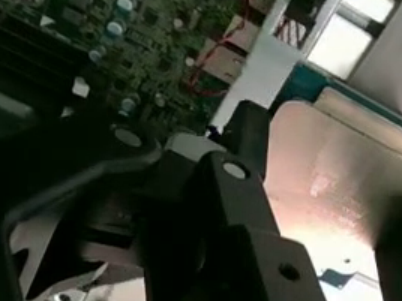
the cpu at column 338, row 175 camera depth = 14.2 cm
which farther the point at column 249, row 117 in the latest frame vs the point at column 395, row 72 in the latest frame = the point at column 395, row 72 in the latest frame
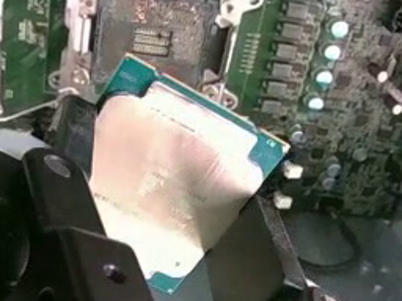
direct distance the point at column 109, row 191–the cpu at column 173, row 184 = 1.5 cm
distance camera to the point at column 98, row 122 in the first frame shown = 11.0 cm
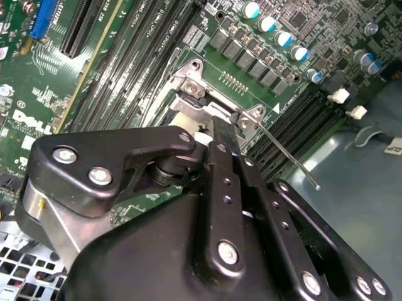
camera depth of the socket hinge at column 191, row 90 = 16.4 cm
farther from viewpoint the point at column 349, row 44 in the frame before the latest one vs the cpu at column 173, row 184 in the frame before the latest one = the point at column 349, row 44 in the frame before the latest one
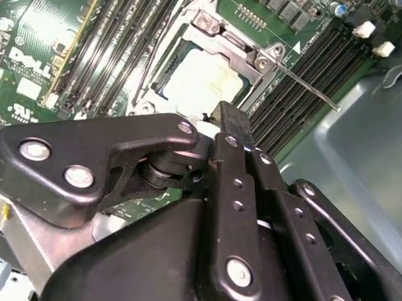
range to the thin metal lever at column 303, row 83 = 21.5 cm
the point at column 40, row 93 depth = 21.0 cm
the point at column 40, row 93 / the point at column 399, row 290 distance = 21.9 cm
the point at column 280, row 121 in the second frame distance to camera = 35.9 cm
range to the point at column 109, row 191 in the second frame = 14.6 cm
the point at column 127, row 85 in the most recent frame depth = 20.8 cm
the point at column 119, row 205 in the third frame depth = 21.9 cm
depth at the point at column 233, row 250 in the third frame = 6.3 cm
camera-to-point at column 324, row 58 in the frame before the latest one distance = 16.2 cm
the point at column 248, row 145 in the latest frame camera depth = 13.4 cm
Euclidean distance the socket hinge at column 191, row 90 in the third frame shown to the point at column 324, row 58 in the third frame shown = 9.0 cm
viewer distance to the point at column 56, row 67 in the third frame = 15.5 cm
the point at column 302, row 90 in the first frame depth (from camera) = 13.6 cm
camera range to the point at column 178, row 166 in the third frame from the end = 14.5 cm
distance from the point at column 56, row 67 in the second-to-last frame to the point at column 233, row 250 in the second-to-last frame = 15.5 cm
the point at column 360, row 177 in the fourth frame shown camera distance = 18.5 cm
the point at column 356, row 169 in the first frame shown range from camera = 14.1 cm
